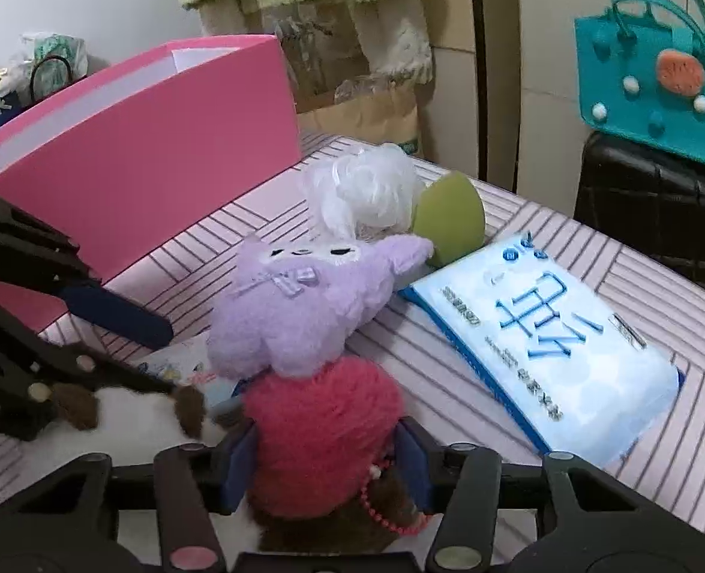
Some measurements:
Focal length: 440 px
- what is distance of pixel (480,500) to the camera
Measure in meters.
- 0.07 m
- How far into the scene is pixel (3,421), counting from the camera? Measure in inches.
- 4 in
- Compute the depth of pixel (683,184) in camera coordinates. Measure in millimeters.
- 550 mm
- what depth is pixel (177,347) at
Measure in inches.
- 8 in
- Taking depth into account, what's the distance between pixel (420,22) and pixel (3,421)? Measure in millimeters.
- 1221 mm
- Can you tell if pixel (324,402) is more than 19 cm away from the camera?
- No
